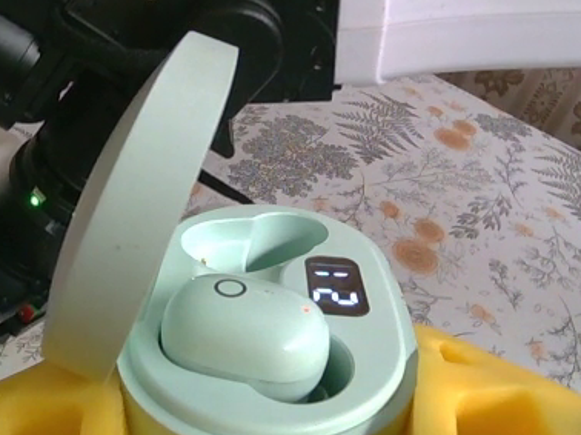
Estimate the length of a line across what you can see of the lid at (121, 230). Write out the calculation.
True span ≈ 4.4 cm
Edges: (64, 364), (204, 36)
Apparent span = √((204 - 64)² + (364 - 36)²) = 357 px
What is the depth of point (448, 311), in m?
0.46
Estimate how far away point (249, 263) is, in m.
0.11
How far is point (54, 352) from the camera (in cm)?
6.6
